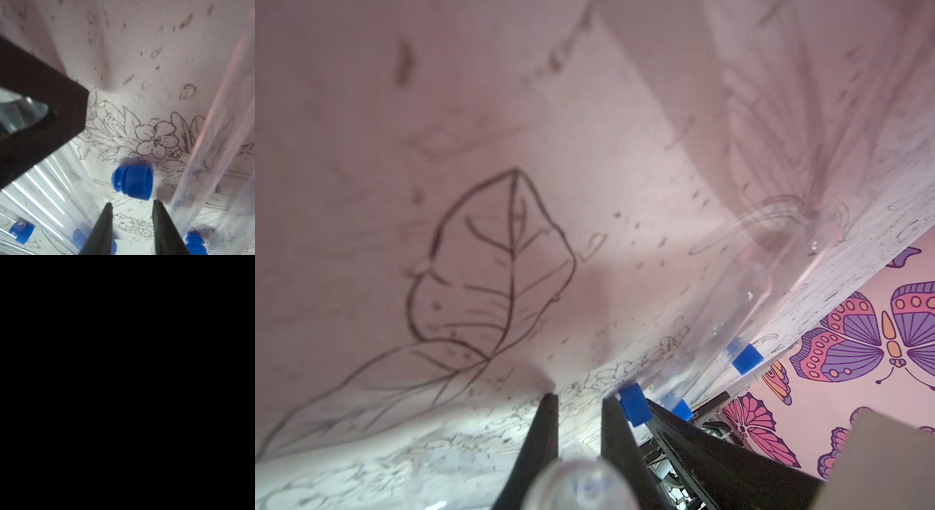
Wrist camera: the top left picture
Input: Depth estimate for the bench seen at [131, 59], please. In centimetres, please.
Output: Approx. 5.8 centimetres.
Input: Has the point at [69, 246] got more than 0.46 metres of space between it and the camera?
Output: Nope.
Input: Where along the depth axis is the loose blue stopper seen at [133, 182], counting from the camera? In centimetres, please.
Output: Approx. 8.2 centimetres.
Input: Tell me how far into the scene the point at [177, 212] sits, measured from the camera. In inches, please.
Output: Approx. 4.0 inches.
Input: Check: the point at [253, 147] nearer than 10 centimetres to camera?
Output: Yep.
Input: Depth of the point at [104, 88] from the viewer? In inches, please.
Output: Approx. 2.7 inches.
